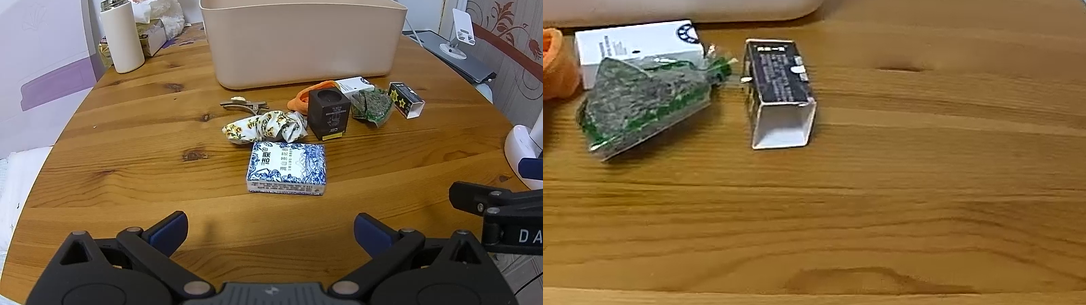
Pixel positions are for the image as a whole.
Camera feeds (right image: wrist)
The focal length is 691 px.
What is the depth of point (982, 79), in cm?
34.2
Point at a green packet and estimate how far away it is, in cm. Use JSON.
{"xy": [645, 104], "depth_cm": 26.7}
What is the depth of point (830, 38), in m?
0.363
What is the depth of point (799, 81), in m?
0.287
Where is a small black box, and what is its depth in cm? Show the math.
Pixel: (778, 94)
Edge pixels: (751, 95), (811, 90)
Span in the image = √((811 − 751)² + (95 − 90)²) = 60 px
Physical span ≈ 2.5 cm
Distance = focal length × physical span ÷ span in the image = 691 × 2.5 ÷ 60 = 28.8 cm
